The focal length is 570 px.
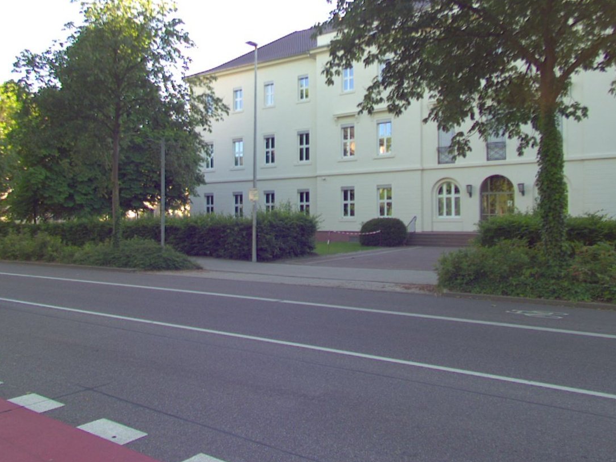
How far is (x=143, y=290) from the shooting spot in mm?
12645

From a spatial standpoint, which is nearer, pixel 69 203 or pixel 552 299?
pixel 552 299

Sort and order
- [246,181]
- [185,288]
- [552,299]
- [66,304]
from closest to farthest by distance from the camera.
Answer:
[66,304]
[552,299]
[185,288]
[246,181]

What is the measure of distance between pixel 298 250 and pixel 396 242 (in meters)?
8.30

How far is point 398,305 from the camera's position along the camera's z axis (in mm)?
10766

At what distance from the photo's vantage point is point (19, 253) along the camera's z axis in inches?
838

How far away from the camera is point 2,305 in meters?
9.46

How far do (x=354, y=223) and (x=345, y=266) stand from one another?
16.3 m

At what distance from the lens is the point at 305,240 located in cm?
2491

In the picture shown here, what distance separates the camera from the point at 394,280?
648 inches

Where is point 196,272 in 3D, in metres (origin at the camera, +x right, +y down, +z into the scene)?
(-3.66, 1.34, 18.42)

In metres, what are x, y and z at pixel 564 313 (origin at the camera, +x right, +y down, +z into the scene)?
(4.22, 1.33, 10.15)

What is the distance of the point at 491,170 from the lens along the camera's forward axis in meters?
33.2

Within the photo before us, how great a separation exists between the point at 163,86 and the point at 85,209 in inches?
649

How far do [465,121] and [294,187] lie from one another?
1097 inches

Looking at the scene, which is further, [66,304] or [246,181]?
[246,181]

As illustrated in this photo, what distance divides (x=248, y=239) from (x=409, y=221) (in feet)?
50.7

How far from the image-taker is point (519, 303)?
37.4 ft

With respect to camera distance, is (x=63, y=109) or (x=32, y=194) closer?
(x=63, y=109)

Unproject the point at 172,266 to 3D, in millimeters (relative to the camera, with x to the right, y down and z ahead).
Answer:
(-4479, 1146, 18502)

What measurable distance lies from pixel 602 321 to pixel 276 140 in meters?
33.8

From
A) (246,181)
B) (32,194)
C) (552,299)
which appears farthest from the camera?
(246,181)

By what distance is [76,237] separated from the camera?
2830cm
